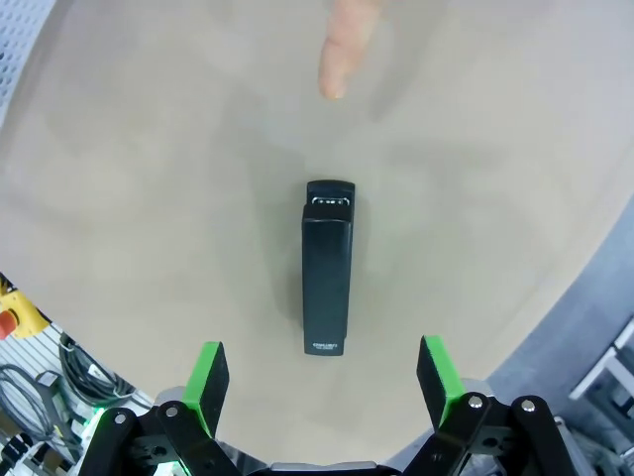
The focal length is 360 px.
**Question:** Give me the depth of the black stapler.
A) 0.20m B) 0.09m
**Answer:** A

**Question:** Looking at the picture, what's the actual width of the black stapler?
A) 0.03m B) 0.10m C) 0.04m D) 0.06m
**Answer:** A

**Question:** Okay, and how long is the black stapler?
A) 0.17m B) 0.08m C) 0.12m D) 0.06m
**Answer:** C

